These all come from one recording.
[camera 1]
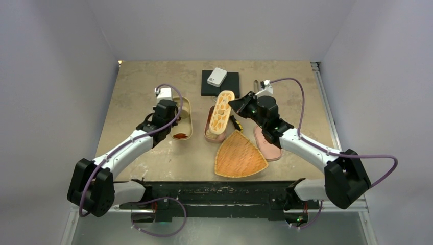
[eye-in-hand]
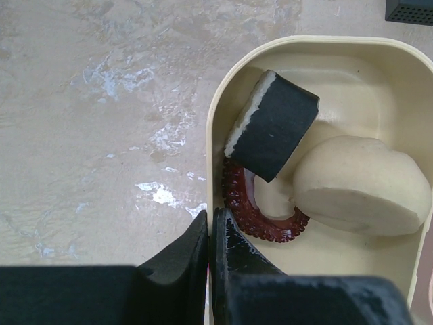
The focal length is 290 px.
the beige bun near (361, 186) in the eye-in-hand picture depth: 0.11 metres
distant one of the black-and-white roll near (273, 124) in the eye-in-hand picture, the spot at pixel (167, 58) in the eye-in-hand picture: the spot at pixel (167, 58) in the eye-in-hand picture
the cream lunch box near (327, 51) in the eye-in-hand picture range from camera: 0.12 metres
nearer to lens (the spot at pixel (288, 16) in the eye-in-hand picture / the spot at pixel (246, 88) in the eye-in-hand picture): the spot at pixel (246, 88) in the eye-in-hand picture
